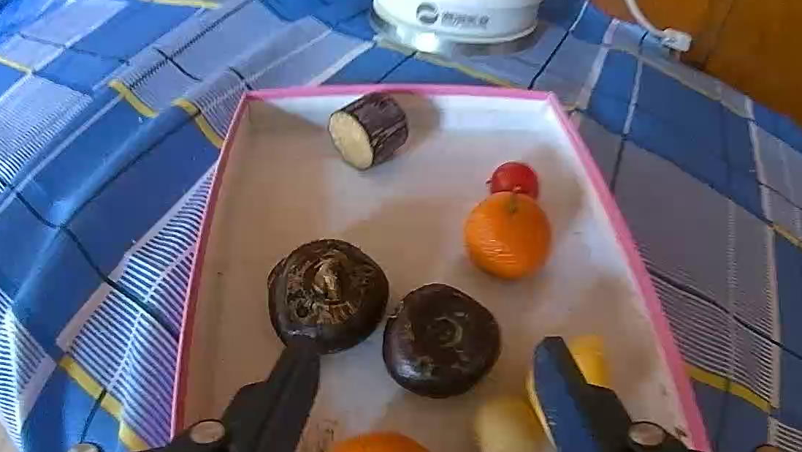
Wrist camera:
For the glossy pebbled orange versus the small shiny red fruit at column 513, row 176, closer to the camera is the glossy pebbled orange.
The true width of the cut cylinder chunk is 4.2 centimeters.
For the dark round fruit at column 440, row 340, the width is 4.1 centimeters.
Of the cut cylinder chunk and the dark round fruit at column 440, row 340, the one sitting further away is the cut cylinder chunk.
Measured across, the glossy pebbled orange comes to 3.9 centimeters.
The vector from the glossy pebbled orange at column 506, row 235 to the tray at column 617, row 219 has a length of 6.0 centimeters.
